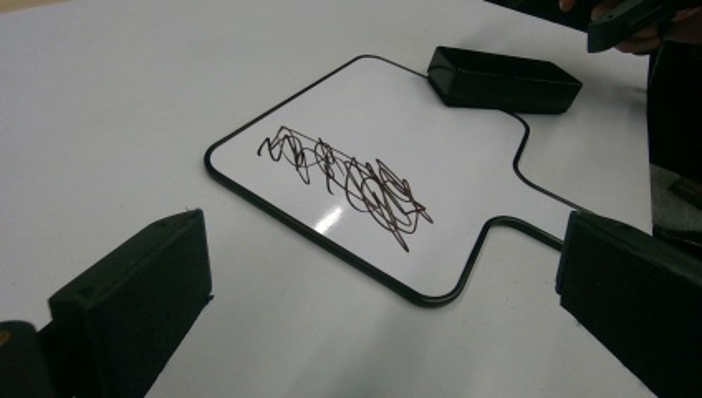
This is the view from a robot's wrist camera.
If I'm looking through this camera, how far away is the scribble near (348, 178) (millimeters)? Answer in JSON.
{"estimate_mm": 215}
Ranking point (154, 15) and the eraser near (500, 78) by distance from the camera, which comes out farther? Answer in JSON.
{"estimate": "point (154, 15)"}
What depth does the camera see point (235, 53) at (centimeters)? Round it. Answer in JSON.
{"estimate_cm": 30}
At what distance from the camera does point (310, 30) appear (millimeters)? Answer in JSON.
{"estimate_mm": 355}
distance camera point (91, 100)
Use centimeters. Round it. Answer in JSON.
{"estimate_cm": 24}
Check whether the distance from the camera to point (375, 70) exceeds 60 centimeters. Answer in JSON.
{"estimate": false}
